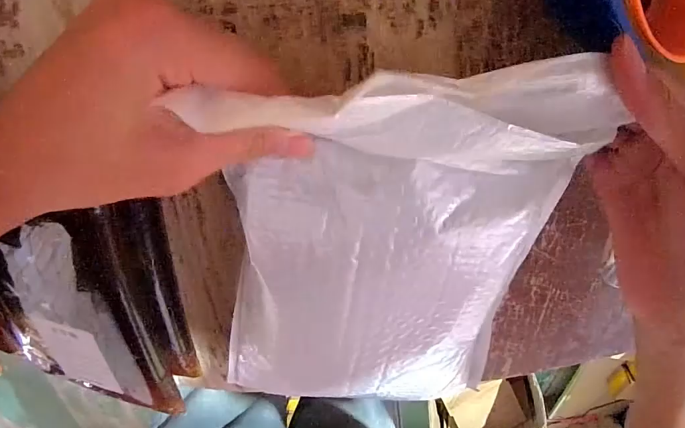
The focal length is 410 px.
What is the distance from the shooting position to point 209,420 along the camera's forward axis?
0.44m

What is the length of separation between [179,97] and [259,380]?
21.2cm

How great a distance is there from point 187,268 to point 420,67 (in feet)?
0.58

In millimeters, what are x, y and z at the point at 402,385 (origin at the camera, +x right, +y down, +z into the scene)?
(40, 105, 235)

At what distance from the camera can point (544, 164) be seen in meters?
0.18

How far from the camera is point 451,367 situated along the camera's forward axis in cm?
23.2

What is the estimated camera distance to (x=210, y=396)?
1.555ft

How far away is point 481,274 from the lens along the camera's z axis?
0.18 m

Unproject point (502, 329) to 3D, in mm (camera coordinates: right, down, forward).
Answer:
(120, 85, 278)

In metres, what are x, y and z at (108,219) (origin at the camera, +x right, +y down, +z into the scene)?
(-0.103, 0.003, 0.160)

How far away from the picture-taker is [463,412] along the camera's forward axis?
128.2cm

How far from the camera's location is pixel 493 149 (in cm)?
17.8

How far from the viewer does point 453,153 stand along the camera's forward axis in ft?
0.57

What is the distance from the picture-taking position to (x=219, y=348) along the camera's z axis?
0.28 m
